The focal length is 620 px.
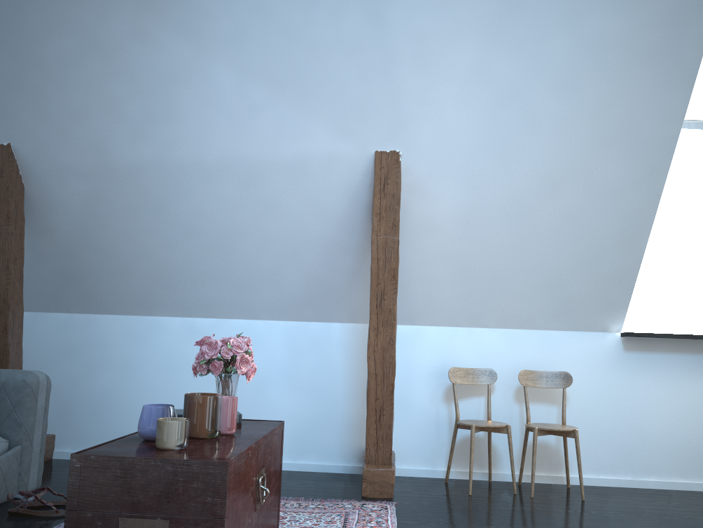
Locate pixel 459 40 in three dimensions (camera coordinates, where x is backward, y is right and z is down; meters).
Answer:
(-3.07, 0.53, -1.10)

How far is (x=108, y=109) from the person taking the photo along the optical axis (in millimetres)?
3379

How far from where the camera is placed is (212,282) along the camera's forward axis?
156 inches

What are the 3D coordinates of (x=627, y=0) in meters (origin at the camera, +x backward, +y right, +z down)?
(-2.93, 1.30, -1.24)

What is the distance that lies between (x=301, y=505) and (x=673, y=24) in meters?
2.95

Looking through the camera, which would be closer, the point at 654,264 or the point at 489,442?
the point at 489,442

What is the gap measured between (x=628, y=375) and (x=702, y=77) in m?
1.96

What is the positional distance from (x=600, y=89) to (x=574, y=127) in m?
0.22

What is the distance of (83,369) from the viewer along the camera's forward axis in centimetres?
413

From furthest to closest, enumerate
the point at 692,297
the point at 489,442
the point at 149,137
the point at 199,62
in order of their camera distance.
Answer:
1. the point at 692,297
2. the point at 489,442
3. the point at 149,137
4. the point at 199,62

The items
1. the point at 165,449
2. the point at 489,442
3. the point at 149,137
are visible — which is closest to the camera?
the point at 165,449

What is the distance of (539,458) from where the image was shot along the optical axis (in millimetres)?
3909

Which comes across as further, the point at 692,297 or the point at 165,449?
the point at 692,297

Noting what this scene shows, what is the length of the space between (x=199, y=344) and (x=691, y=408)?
3185 mm

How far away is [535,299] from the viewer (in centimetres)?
388

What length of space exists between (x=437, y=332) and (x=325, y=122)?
1.56 meters

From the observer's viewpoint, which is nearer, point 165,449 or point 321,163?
point 165,449

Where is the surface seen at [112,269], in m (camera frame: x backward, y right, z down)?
(-3.97, -1.53, 0.04)

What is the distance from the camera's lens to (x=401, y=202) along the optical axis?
11.7 feet

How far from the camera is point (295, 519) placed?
9.36 feet

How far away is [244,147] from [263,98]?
0.31 meters

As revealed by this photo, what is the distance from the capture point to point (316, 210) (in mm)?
3641

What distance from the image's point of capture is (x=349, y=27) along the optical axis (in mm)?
3071
